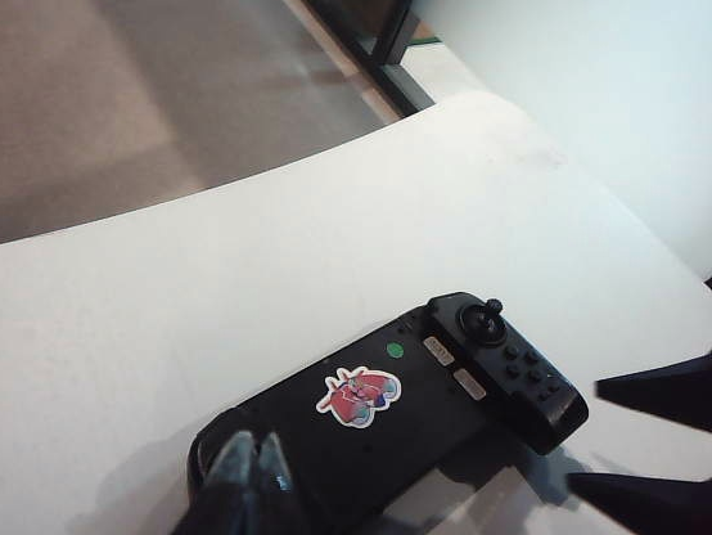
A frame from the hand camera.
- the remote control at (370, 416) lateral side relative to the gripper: Right
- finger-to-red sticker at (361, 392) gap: 23.5 centimeters
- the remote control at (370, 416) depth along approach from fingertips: 16.0 centimeters
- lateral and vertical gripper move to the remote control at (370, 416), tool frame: Right 3.9 centimeters, down 15.9 centimeters
